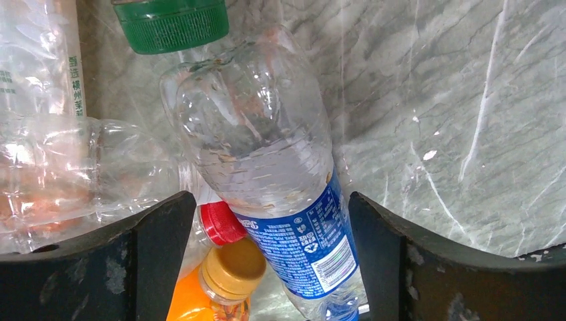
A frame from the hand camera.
**Question:** depth from camera for the blue label at (302, 242)
In cm, please.
**Answer:** 13.8cm

**Question:** Along the approach vector, what's the offset from the TCP to the green cap at (173, 23) in cm?
**Answer:** 2.0cm

**Question:** Does the red cap at (221, 223) lie closer than 3cm to the tips of the claw?
**Answer:** nope

**Question:** Need the left-right offset of the green cap at (173, 23) wrt the fingertips. In cm, please.
**Answer:** 3.2cm left

**Question:** Fingertips to the tan cap at (229, 268), what's the distance in cm?
**Answer:** 6.3cm

**Question:** Where does the blue label at (302, 242) sit, left or right, with respect to the gripper?
**Answer:** right

